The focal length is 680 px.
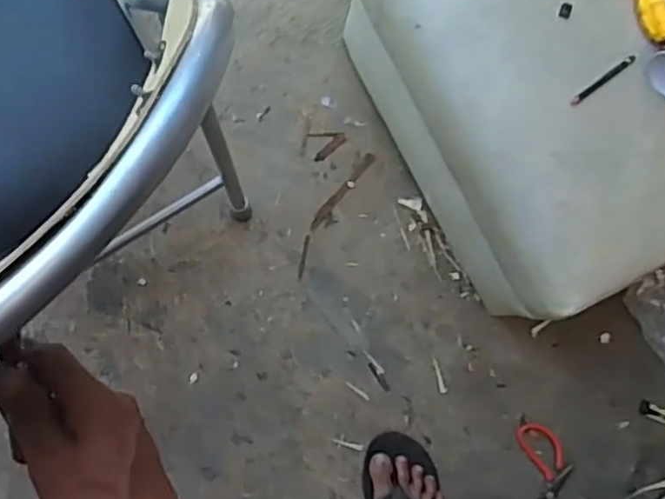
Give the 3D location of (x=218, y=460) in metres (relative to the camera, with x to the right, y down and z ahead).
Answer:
(-0.172, 0.319, 1.015)

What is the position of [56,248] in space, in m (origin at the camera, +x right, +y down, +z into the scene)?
(-0.114, -0.001, 0.271)

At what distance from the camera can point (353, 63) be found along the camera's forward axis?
3.564 feet

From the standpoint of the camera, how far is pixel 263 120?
3.560ft

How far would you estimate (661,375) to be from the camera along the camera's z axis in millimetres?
1136

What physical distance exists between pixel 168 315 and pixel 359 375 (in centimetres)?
31.0

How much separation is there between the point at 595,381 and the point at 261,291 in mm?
532

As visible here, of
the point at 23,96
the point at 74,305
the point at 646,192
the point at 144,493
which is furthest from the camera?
the point at 74,305

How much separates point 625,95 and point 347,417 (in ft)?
1.889

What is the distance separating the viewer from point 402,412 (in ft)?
3.522

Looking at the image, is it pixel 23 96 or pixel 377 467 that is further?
pixel 377 467

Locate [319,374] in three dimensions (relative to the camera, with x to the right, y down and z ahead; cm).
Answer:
(-2.2, 19.2, 105.2)

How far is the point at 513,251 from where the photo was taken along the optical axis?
84.2 cm

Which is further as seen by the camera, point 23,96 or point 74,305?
point 74,305

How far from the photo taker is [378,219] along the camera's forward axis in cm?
108.6

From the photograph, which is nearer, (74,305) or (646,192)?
(646,192)

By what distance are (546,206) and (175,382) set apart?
0.588 m

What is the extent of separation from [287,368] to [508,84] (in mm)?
512

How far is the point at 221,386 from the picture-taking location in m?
1.037

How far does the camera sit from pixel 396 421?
1.070 m

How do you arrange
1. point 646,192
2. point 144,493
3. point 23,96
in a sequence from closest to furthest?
1. point 144,493
2. point 23,96
3. point 646,192

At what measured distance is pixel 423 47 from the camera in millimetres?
839

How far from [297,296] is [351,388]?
163mm
